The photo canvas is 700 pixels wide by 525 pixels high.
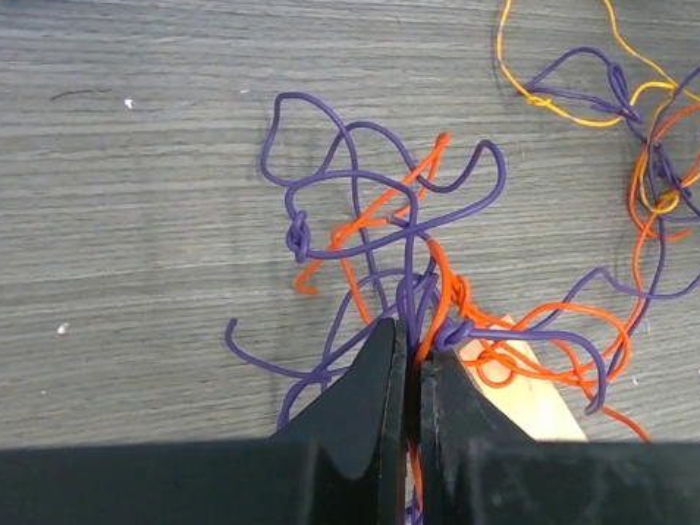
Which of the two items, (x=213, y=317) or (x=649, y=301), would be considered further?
(x=649, y=301)

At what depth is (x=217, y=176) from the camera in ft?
0.702

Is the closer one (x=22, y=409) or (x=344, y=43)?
(x=22, y=409)

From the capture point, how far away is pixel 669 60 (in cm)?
27.2

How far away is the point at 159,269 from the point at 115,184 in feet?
0.097

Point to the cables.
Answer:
(438, 270)

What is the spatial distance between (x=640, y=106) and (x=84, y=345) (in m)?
0.233

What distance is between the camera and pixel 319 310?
215 millimetres

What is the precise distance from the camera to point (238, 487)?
3.4cm

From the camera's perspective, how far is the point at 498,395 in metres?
0.212

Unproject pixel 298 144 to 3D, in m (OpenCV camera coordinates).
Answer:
(-0.017, -0.041, 0.223)

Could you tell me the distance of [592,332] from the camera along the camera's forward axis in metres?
0.238

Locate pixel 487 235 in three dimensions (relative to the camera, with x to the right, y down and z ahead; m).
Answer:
(0.052, -0.010, 0.235)

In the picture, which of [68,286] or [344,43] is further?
[344,43]

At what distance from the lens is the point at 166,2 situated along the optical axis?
219mm

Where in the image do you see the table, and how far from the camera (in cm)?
[28, 210], 19.9 cm

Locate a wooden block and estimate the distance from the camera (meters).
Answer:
[534, 395], 0.214 meters

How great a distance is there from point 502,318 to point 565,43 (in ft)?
0.400

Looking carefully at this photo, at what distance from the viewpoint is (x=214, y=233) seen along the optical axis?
21.1cm

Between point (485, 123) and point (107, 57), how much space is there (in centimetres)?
13.2
